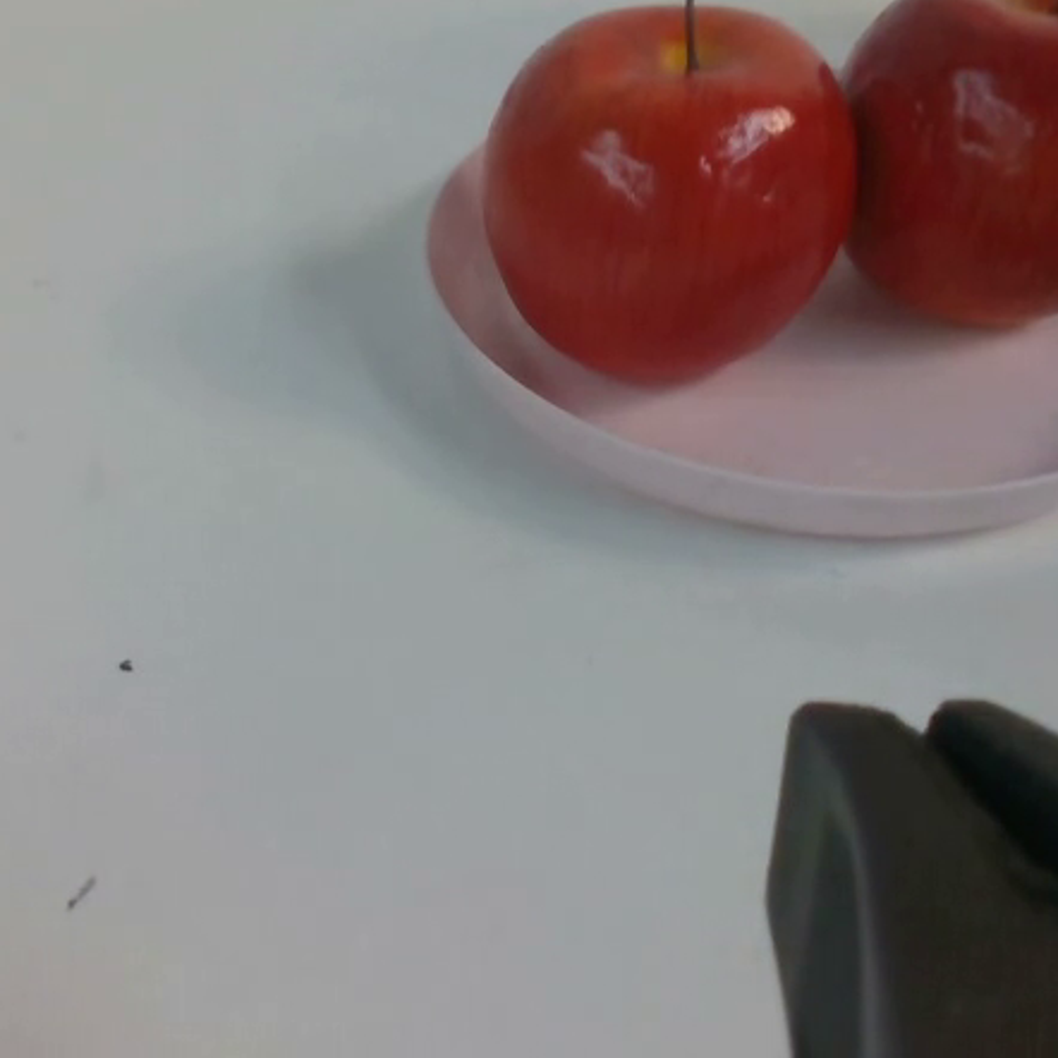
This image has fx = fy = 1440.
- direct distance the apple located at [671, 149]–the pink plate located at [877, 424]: 3.3 inches
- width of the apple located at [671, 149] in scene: 3.1 inches
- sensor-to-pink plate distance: 12.9 inches
